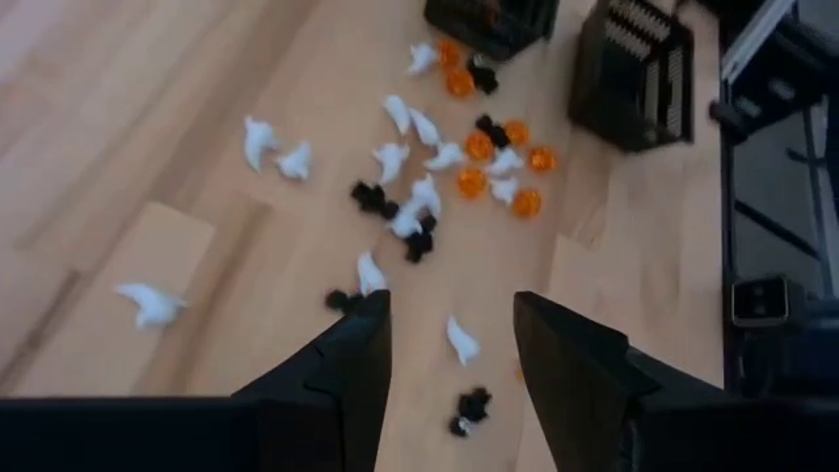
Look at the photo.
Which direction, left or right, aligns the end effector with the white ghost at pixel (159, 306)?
left
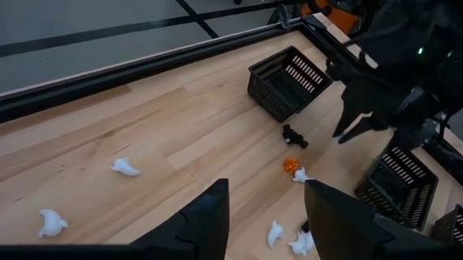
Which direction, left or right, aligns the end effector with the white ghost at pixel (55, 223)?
left
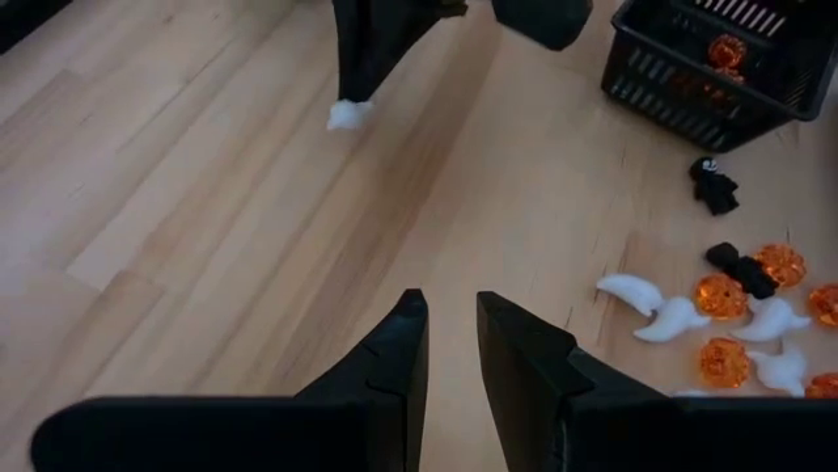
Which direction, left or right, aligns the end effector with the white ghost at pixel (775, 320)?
right
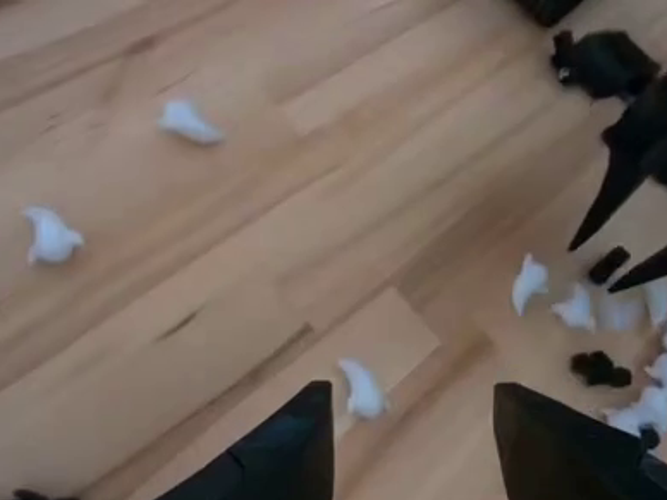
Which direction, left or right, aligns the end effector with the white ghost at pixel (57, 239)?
left
